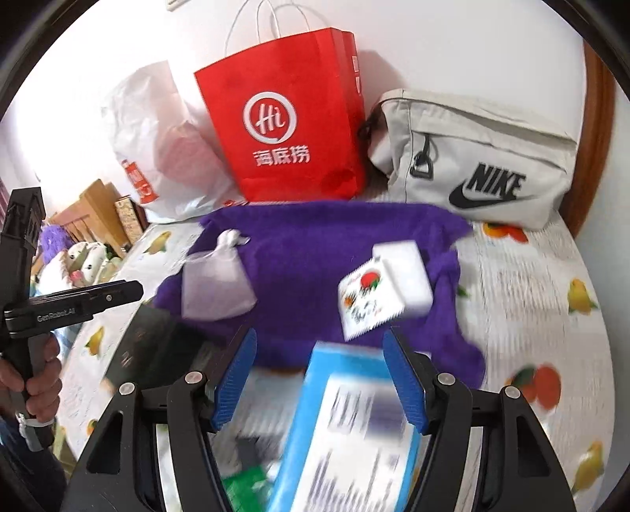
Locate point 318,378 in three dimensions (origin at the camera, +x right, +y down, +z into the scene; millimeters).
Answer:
(-1, 78, 158)

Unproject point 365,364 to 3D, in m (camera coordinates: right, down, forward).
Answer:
(0.032, 0.067, 0.158)

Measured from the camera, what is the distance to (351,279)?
0.25 metres

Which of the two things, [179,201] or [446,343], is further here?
[179,201]

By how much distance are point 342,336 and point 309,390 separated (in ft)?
0.28

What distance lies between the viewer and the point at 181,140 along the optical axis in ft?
1.09

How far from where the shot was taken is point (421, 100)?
0.23 meters

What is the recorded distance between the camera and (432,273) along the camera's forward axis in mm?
226

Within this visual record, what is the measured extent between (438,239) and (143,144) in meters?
0.46

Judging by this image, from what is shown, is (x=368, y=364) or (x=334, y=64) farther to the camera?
(x=334, y=64)

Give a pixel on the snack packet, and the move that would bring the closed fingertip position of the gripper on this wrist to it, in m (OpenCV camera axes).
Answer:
(364,301), offset (0.042, -0.004, 0.100)

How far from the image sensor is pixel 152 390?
6.4 centimetres

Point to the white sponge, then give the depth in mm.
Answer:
(406, 268), 233 mm

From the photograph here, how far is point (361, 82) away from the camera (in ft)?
1.05

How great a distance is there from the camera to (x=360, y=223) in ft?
1.06

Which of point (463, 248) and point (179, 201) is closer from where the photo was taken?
point (463, 248)

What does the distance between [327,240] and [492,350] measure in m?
0.25

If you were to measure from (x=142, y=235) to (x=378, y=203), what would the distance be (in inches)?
20.60

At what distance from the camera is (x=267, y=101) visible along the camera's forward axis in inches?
10.83
